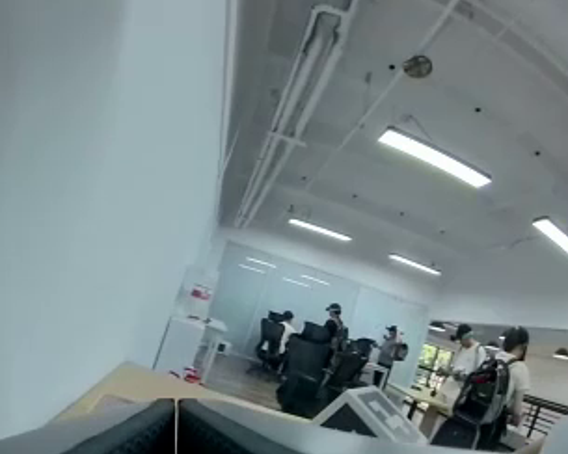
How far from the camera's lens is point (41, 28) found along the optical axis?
0.17m

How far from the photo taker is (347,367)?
103.72 inches

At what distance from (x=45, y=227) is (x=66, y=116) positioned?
140mm

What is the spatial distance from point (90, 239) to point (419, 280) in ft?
19.58

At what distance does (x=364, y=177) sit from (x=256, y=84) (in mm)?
2407

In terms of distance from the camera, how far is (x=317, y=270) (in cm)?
501.8

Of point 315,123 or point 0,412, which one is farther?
point 315,123

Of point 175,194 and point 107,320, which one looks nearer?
point 107,320

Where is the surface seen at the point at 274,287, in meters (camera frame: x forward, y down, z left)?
(4.735, 0.998, 0.127)

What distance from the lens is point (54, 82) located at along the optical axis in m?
0.21

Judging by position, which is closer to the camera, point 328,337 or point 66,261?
point 66,261

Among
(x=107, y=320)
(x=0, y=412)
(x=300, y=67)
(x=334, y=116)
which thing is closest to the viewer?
(x=0, y=412)

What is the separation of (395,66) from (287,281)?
3.40 m

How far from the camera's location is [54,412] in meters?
0.36

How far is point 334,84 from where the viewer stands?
304.0 cm

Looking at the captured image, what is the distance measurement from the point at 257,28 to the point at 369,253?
13.589 feet

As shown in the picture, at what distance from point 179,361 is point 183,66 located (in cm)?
196.1

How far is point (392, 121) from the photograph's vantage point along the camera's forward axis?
11.142 feet

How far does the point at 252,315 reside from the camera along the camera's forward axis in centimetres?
457.2

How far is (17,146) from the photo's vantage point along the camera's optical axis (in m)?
0.18

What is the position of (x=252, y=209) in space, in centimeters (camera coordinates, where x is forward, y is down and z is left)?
(448.7, -28.1, 48.0)

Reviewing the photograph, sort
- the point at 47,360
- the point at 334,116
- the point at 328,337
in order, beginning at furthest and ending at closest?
the point at 334,116
the point at 328,337
the point at 47,360

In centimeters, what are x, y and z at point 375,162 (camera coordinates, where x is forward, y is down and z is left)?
(425.1, -90.6, -131.3)
